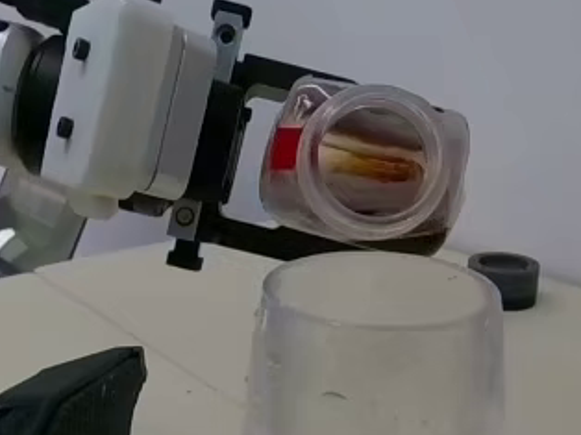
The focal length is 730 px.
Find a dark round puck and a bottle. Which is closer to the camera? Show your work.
Dark round puck: pixel (513, 273), depth ≈ 58.3 cm
Bottle: pixel (365, 161), depth ≈ 18.4 cm
Comparison: 18.4 < 58.3
Closer to the camera: bottle
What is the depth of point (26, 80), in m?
0.22
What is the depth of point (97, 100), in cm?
17.4
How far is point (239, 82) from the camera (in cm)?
22.7
